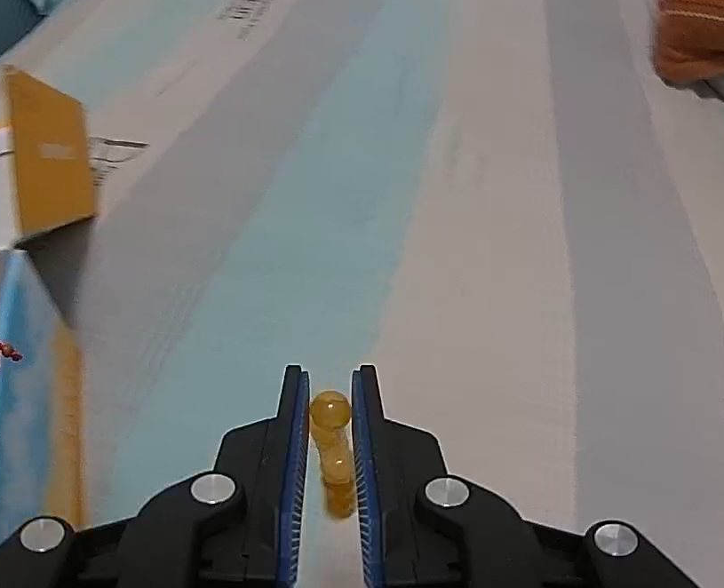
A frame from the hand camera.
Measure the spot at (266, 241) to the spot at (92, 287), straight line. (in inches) roughly 6 in
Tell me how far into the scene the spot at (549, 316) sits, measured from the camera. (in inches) 16 in, roughly.
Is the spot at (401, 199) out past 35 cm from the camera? yep
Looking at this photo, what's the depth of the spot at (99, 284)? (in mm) It's about 445 mm away.
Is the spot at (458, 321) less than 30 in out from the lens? yep
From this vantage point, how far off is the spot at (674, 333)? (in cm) It's about 40 cm away.
